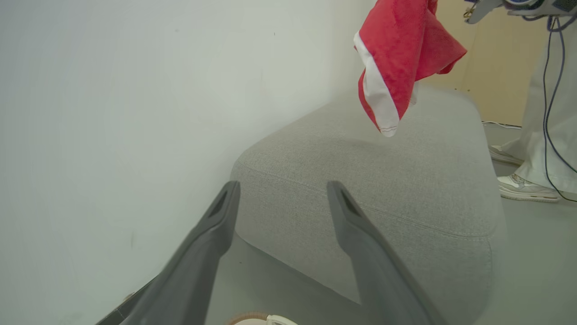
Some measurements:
Which is farther from the spot the photo was taken from, the spot at (185, 272) or the spot at (61, 94)? Answer in a sentence.
Of the spot at (185, 272) and the spot at (61, 94), the one farther from the camera is the spot at (61, 94).
Can you tell how far the spot at (408, 300) is from the camera? Answer in a sentence.
Seen from the camera, the spot at (408, 300) lies at a depth of 5.2 centimetres.
Depth of the spot at (356, 160) from the viewer? Answer in a sentence.
The distance between the camera and the spot at (356, 160) comes out to 42.8 centimetres.
which of the spot at (510, 138) and the spot at (256, 150) does the camera see from farther away
Answer in a sentence.
Comparing the spot at (256, 150) and the spot at (510, 138), the more distant object is the spot at (510, 138).
depth of the spot at (142, 100)
Answer in a sentence.
The distance between the lens and the spot at (142, 100) is 43.9 centimetres.
Please compute the straight-line distance between the spot at (356, 160) and the spot at (510, 138). Answer in a sentence.
The distance of the spot at (356, 160) from the spot at (510, 138) is about 134.9 centimetres.
